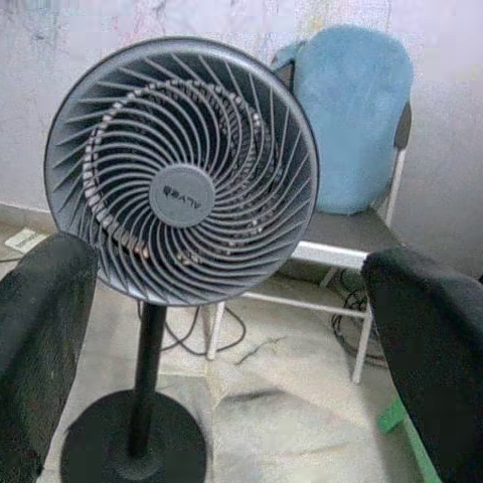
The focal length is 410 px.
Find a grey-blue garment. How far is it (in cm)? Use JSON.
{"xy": [353, 70], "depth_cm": 95.8}
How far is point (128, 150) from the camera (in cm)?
36.6
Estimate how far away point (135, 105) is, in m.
0.350
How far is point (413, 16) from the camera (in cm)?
97.8
